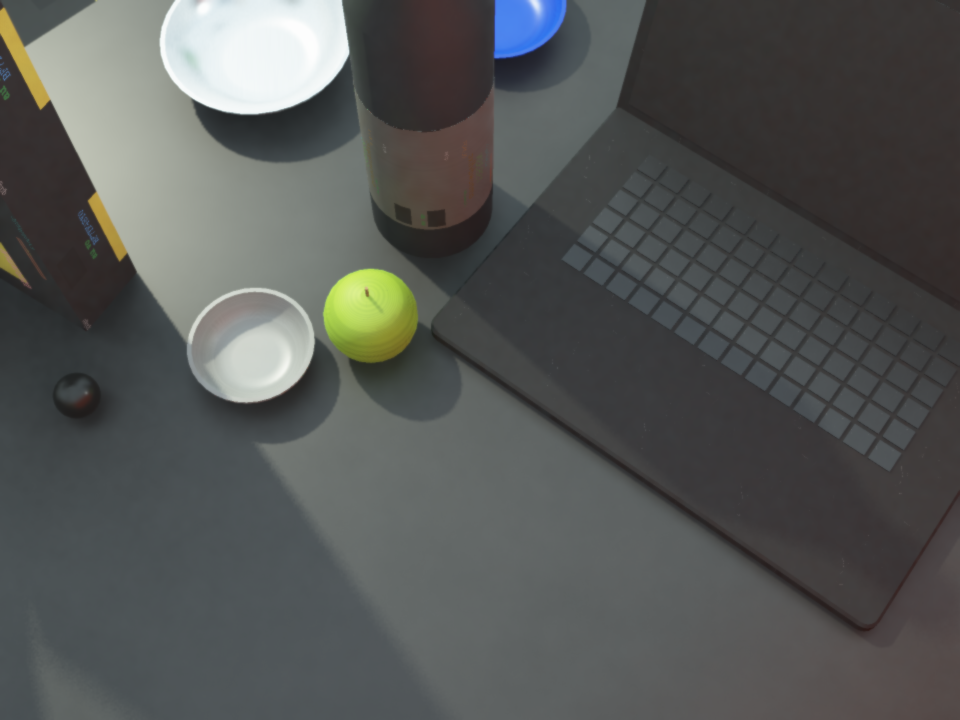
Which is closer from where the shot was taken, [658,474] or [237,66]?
[658,474]

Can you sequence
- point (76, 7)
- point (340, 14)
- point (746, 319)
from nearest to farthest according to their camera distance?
point (746, 319) → point (340, 14) → point (76, 7)

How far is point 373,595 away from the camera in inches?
31.80

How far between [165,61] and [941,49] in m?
0.544

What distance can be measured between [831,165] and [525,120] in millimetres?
232

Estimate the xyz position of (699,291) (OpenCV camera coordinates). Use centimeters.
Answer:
(15.3, -4.8, 88.7)

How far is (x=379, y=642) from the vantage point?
0.795 m

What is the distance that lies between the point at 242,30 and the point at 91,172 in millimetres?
165

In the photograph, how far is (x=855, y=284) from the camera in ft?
2.912

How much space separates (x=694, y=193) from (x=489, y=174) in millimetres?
158

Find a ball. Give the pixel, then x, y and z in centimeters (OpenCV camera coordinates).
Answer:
(76, 395), at (-26.5, 2.3, 83.5)

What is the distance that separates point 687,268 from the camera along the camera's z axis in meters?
0.894

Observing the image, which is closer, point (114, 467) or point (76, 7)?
point (114, 467)

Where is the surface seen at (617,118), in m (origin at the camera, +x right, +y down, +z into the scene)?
(0.103, -0.180, 0.949)

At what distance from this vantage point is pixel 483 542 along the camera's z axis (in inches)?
32.38

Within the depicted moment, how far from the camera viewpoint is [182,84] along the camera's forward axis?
3.075ft

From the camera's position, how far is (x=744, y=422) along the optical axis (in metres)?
0.845

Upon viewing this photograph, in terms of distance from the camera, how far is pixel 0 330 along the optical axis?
888 millimetres
